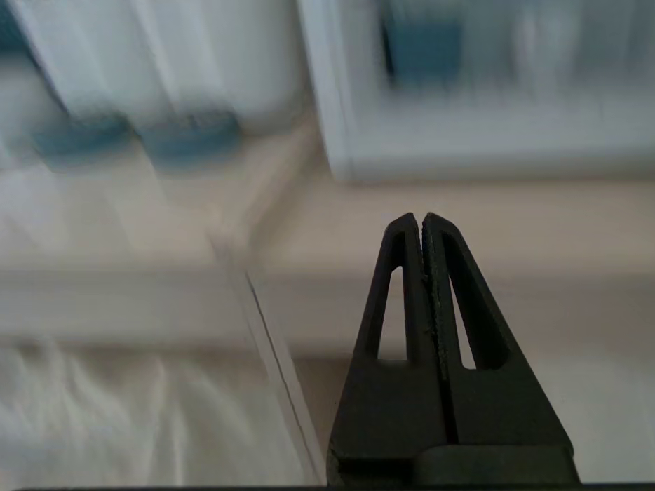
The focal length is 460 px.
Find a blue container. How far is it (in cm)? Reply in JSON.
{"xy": [423, 39], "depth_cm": 49.5}
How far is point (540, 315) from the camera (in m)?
0.356
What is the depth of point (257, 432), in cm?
67.5
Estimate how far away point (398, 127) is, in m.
0.428
